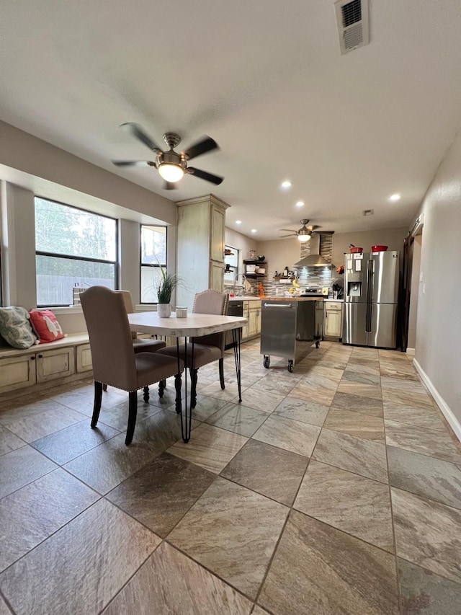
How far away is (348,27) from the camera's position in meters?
1.38

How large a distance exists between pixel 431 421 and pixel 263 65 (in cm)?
296

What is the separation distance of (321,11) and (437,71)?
97 cm

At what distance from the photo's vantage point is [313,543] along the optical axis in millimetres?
1010

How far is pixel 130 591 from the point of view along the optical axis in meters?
0.84

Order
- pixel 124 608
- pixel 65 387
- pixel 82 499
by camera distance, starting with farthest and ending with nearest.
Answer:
1. pixel 65 387
2. pixel 82 499
3. pixel 124 608

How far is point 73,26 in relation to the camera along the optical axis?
142 cm

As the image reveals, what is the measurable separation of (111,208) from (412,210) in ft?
16.4

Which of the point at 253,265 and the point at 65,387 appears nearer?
the point at 65,387

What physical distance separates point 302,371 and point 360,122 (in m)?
2.75

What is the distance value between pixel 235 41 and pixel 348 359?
3.98 meters

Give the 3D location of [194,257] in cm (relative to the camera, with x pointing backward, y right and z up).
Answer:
(-418, -62, 86)

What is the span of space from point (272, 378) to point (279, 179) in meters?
2.62

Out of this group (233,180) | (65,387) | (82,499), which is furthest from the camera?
(233,180)

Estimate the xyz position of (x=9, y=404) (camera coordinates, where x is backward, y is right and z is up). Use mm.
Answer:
(-2221, -2011, -876)

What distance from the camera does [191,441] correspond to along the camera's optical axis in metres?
1.69

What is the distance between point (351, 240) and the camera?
5840 millimetres

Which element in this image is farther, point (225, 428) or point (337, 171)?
point (337, 171)

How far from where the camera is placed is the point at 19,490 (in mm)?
1259

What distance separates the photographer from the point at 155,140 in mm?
2479

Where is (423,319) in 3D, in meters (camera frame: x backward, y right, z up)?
(-3.09, 2.45, -0.15)

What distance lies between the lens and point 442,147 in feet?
8.10

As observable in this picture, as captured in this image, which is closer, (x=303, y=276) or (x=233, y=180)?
(x=233, y=180)
